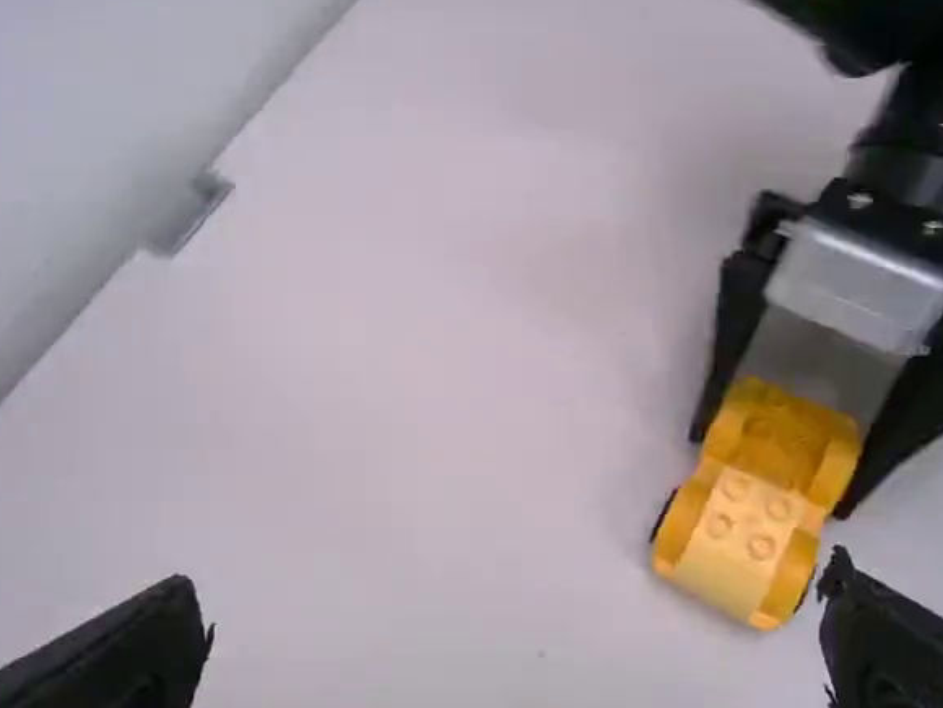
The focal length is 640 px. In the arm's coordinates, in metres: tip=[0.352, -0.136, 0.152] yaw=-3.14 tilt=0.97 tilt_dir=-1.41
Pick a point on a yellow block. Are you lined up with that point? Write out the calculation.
Yellow block: pixel (735, 541)
Going straight down, the gripper lands at: (617, 677)
Gap right in the image ≈ 0.050 m
Gap up in the image ≈ 0.043 m
Image right, in the arm's axes = (cos(yaw), sin(yaw)) = (cos(-3.14), sin(-3.14)) = (-1.000, -0.002)
Image up, in the arm's axes = (-sin(yaw), cos(yaw)) = (0.002, -1.000)
Move = gap right · image right + gap up · image up = 0.050 · (-1.000, -0.002) + 0.043 · (0.002, -1.000) = (-0.050, -0.043) m
New position = tip + move = (0.352, -0.136) + (-0.050, -0.043) = (0.302, -0.179) m
Distance to move = √((-0.050)² + (-0.043)²) = 0.066 m
Lined up (within 0.02 m)? 0.066 ≥ 0.02, so no
